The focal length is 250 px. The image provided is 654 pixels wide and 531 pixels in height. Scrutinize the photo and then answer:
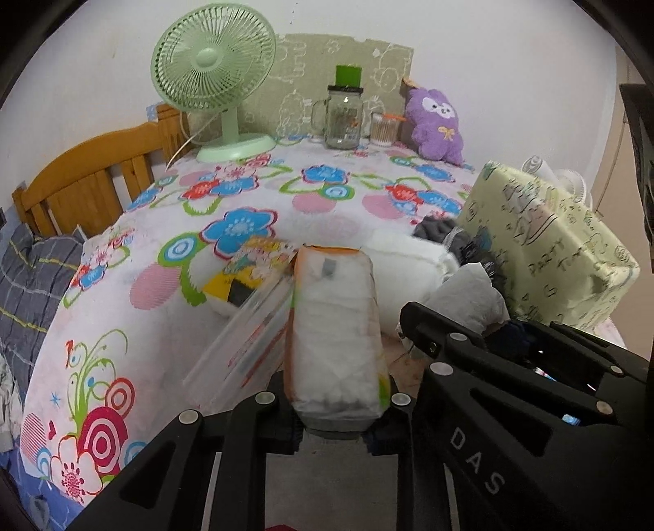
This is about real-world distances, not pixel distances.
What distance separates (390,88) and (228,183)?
1.582 feet

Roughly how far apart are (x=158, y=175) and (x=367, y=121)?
1.939 ft

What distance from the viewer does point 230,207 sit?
0.280 meters

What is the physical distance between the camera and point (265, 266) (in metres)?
0.172

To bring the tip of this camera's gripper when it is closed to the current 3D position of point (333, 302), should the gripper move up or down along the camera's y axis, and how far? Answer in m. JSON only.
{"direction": "up", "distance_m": 0.030}

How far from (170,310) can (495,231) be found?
281mm

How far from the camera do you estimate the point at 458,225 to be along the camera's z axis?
240mm

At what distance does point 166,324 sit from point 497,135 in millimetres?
919

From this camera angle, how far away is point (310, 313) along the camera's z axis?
0.219ft

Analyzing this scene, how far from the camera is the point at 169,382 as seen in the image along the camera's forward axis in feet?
0.429

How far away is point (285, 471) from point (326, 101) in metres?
0.554

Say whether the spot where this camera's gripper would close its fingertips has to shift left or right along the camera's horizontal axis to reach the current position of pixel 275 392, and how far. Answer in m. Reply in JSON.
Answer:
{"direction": "left", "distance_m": 0.019}

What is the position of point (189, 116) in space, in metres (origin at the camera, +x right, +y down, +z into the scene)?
(-0.352, -0.426, 0.454)

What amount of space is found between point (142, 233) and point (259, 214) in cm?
15.5

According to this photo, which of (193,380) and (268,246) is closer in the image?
(193,380)

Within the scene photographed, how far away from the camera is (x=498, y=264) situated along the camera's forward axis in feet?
0.528

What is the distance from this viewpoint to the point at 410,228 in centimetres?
26.4

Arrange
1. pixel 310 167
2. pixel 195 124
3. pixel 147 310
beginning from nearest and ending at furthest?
pixel 147 310 < pixel 310 167 < pixel 195 124

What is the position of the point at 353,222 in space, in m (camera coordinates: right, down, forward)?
(0.026, -0.068, 0.265)

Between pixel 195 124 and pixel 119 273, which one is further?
pixel 195 124

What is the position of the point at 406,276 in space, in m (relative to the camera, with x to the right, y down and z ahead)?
(0.053, -0.006, 0.169)

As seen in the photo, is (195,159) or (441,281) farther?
(195,159)

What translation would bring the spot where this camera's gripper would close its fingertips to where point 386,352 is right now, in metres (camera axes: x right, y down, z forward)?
(0.036, 0.008, 0.022)

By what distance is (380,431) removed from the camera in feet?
0.204

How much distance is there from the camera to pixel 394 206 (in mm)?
299

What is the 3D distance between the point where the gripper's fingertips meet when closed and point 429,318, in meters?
0.054

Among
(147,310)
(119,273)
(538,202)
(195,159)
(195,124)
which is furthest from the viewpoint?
(195,124)
